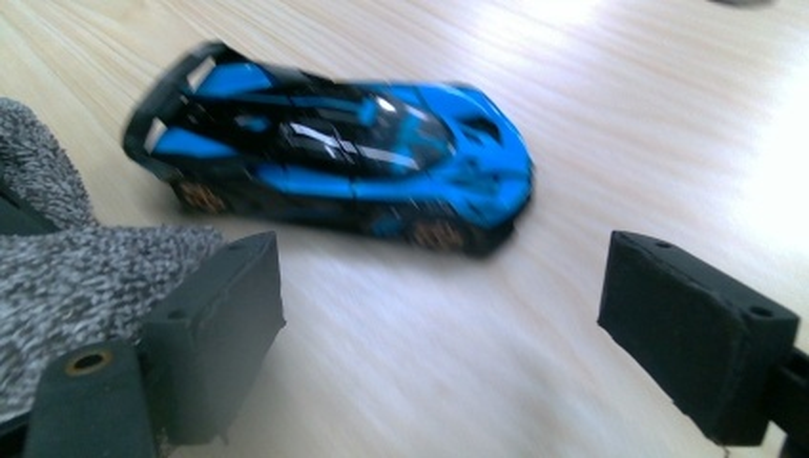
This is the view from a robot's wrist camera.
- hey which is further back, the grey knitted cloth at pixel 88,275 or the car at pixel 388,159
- the car
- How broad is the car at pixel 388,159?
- 56 mm
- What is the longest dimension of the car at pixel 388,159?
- 150 mm
